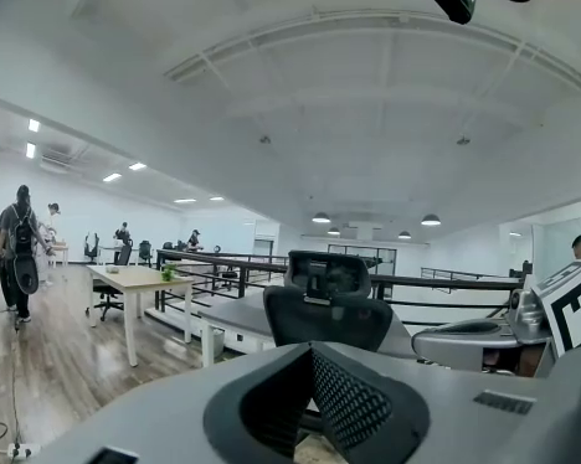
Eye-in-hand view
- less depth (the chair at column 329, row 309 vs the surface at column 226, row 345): the chair at column 329, row 309
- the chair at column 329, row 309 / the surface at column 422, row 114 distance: 3.27 meters
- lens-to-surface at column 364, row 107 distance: 2.51 meters
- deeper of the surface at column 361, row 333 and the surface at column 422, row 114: the surface at column 422, row 114
